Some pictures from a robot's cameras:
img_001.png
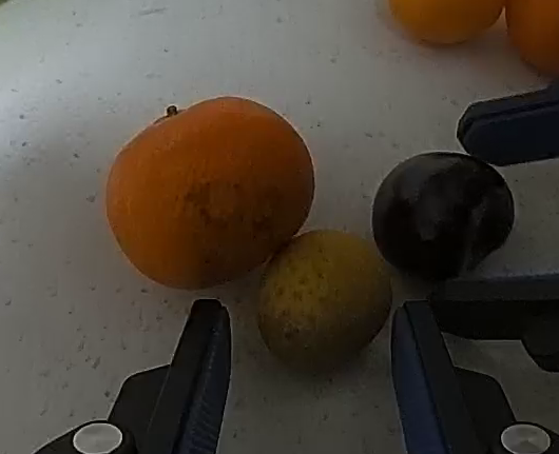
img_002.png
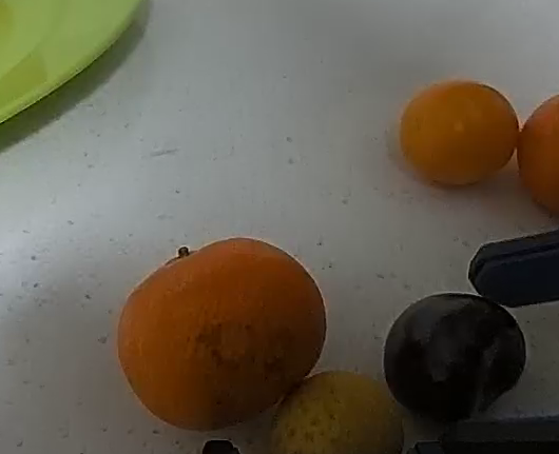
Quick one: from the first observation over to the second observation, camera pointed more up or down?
Up
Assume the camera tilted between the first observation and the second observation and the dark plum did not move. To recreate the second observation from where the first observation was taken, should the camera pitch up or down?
Up
